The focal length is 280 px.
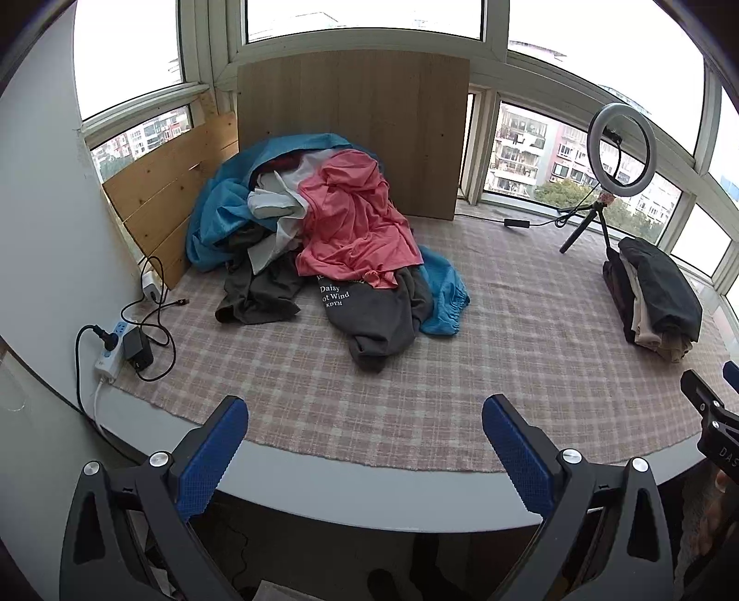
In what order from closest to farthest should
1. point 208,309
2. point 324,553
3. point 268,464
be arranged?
point 268,464, point 208,309, point 324,553

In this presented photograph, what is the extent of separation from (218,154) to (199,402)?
25.31 inches

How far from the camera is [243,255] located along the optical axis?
1.764ft

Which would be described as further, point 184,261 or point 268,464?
point 184,261

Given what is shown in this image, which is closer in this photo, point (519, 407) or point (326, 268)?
point (519, 407)

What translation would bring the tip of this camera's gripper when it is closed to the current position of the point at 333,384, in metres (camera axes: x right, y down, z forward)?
(-0.043, 0.064, 0.245)

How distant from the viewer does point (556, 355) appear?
0.389 m

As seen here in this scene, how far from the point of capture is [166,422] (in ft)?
1.087

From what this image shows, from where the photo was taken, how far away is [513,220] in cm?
65.8

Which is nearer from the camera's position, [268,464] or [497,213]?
[268,464]

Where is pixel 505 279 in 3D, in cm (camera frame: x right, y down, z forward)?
(28.2, -6.4, 52.1)

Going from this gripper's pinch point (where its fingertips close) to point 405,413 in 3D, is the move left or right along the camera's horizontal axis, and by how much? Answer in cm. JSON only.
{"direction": "right", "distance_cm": 5.2}

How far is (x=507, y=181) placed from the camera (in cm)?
75.8

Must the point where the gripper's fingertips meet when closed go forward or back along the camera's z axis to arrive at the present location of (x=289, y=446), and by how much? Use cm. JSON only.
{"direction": "forward", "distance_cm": 18.4}

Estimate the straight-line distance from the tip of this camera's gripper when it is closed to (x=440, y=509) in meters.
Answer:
0.242

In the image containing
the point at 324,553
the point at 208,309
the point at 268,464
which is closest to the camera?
the point at 268,464

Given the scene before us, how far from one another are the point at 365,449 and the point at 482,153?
784mm

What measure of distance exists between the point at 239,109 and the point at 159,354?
0.650 metres

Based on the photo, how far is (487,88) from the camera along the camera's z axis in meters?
0.515

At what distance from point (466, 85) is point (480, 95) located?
0.108m

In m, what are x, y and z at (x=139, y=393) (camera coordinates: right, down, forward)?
(-0.386, 0.140, 0.360)

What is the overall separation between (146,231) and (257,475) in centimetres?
51.7

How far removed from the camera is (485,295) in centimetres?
49.1

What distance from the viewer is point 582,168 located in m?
0.640

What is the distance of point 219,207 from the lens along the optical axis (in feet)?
1.659

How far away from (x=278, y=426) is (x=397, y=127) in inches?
26.11

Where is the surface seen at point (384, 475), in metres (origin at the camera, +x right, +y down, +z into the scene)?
(0.022, 0.188, 0.290)
